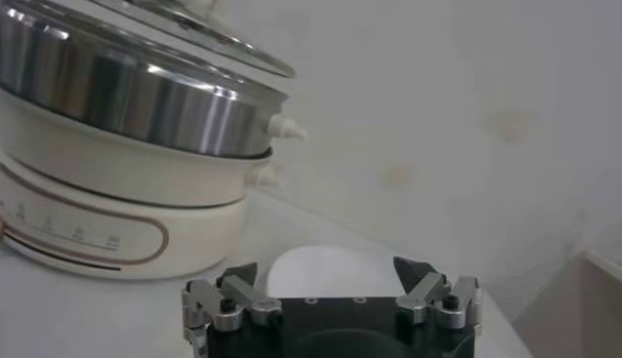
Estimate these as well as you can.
The surface at (599, 15) or the surface at (497, 300): which one is nearer the camera?
Answer: The surface at (599, 15)
How much distance lies between the surface at (509, 242) and the surface at (497, 300), point to point?
Answer: 133 millimeters
For the surface at (107, 64) and the surface at (31, 282), which is farther from the camera?
Answer: The surface at (31, 282)
Say whether the surface at (412, 144) sits closer to the lens than the surface at (359, 276) does. Answer yes or no.
Answer: No
How far into the scene is the surface at (509, 242), counting from the camera?
Answer: 699 millimeters
how far is the surface at (107, 64) from the surface at (412, 144) in real life
Answer: 566 millimeters
